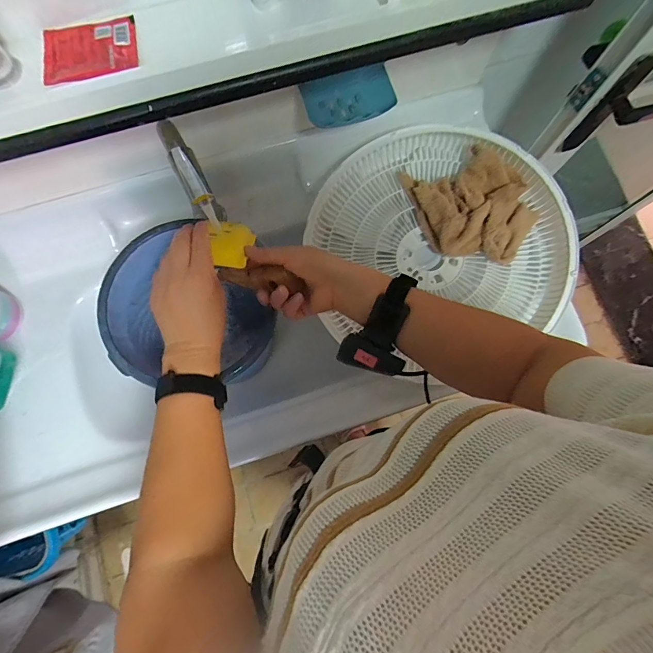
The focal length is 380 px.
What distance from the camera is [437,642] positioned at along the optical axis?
159 millimetres

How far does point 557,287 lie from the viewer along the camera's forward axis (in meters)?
0.55

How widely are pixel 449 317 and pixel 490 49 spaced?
1.374 ft

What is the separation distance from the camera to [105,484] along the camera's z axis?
1.916 feet

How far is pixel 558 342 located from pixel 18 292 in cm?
76.5

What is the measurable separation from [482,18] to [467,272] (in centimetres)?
31.6

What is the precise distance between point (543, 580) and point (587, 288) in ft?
4.45

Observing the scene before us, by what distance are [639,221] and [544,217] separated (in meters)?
0.88

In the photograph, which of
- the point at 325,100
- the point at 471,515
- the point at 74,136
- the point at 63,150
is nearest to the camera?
the point at 471,515

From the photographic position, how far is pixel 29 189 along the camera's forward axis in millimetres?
589

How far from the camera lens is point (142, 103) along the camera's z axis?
36.3 centimetres

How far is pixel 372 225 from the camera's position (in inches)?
24.92

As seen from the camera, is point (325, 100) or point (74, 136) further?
point (325, 100)

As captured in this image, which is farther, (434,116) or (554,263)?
(434,116)

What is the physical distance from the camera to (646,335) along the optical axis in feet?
4.10

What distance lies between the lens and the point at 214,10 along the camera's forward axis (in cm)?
37.3

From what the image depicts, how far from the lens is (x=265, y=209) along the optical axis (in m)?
0.69

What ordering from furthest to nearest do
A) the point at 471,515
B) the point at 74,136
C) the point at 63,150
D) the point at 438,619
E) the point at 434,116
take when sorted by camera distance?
the point at 434,116, the point at 63,150, the point at 74,136, the point at 471,515, the point at 438,619

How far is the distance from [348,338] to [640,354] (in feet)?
4.22

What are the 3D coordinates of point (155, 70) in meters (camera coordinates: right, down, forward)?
(-0.155, -0.232, 0.348)

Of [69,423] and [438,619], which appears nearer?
[438,619]

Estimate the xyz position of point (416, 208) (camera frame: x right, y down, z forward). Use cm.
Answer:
(14.2, -18.6, 60.5)

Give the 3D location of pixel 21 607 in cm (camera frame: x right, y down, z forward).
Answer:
(-55.0, 50.7, 69.2)
